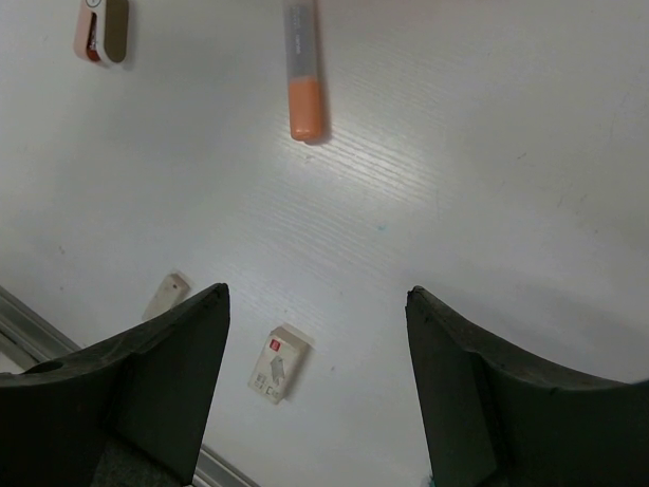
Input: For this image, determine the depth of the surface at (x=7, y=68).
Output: 43.8 centimetres
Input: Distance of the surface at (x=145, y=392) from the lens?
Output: 8.5 centimetres
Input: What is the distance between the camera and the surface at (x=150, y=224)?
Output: 38.7 centimetres
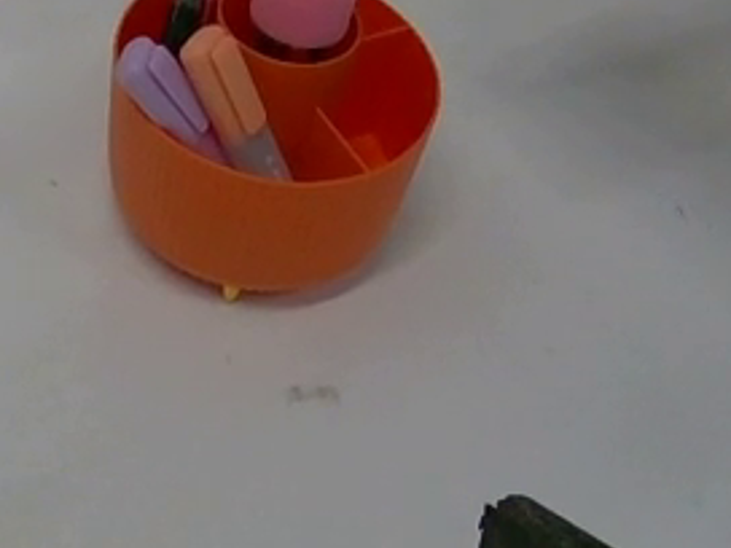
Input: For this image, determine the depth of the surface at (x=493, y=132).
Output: 63.8 centimetres
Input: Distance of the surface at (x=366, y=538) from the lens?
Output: 44.9 centimetres
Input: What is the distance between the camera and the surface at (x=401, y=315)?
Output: 53.3 centimetres
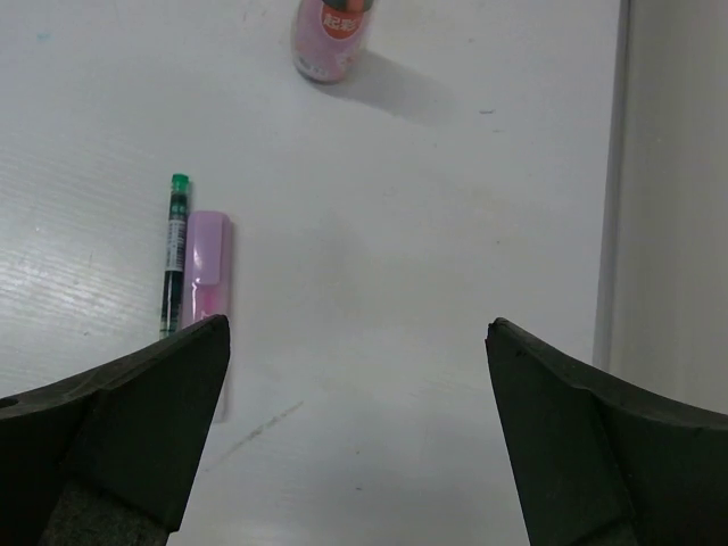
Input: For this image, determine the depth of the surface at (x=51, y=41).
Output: 25.6 centimetres
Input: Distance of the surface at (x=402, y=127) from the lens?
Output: 31.9 centimetres
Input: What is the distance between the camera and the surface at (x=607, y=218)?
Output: 36.6 centimetres
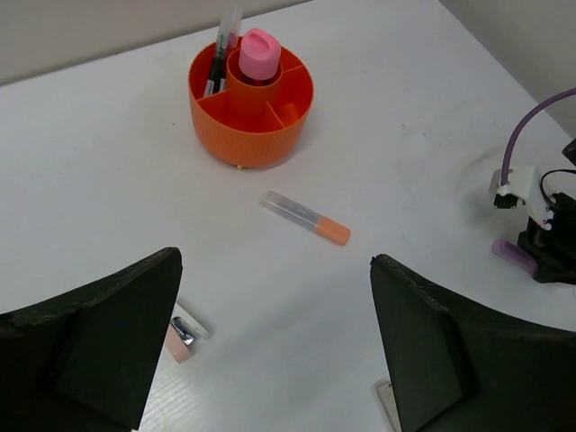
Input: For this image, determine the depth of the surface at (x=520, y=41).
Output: 68.9 centimetres
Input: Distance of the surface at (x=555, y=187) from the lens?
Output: 57.5 centimetres
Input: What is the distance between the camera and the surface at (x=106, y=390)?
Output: 9.1 centimetres
